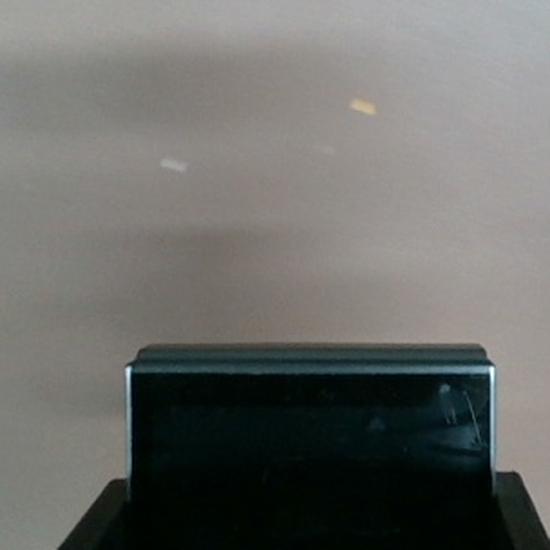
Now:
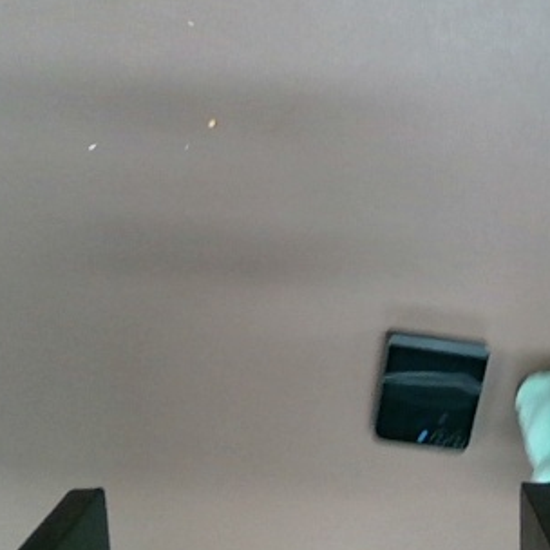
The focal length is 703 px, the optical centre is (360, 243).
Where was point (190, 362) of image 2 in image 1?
hidden
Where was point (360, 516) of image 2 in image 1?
out of view
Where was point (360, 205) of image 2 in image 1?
out of view
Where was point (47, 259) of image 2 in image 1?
[117, 345]
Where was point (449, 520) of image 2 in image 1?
out of view
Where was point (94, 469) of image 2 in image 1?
out of view
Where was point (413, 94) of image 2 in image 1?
out of view
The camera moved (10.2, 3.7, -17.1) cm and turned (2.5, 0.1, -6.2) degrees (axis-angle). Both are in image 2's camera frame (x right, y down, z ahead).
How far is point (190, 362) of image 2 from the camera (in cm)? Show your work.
Same point in image 1: hidden, so can't triangulate
Estimated depth ≈ 50.2 cm
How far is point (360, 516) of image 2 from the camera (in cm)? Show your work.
Same point in image 1: out of view, so can't triangulate
Estimated depth ≈ 53.6 cm
